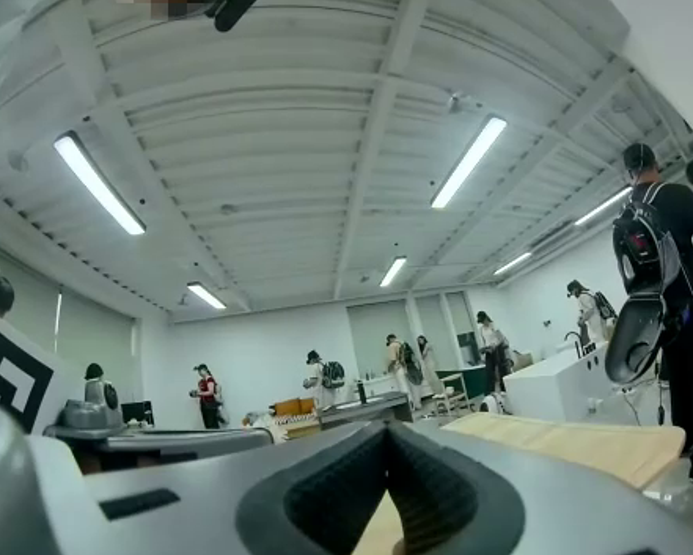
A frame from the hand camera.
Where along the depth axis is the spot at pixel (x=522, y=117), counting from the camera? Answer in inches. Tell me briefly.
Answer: In camera coordinates, the spot at pixel (x=522, y=117) has a depth of 63.6 inches.
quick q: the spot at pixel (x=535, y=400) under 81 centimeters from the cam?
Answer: No.
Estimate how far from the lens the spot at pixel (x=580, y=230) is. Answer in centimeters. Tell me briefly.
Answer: From where the picture was taken, the spot at pixel (x=580, y=230) is about 327.2 centimeters away.
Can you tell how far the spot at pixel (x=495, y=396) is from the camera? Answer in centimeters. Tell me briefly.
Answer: The spot at pixel (x=495, y=396) sits 201.2 centimeters from the camera.
